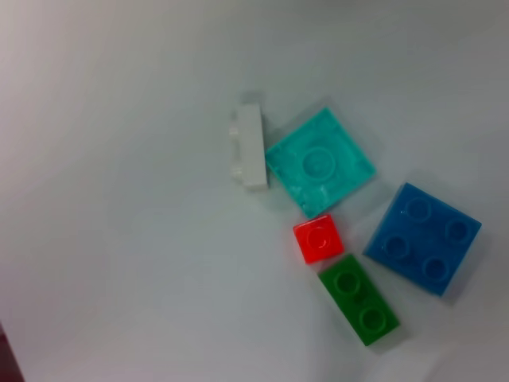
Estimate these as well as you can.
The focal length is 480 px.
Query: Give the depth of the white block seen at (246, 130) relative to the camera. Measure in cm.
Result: Approximately 18.6 centimeters.
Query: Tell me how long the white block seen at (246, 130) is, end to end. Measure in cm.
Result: Approximately 3.3 centimeters.
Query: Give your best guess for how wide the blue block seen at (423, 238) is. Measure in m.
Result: Approximately 0.031 meters.
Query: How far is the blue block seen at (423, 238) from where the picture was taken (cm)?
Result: Approximately 17.9 centimeters.
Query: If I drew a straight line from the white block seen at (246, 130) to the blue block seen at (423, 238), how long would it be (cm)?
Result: Approximately 7.8 centimeters.
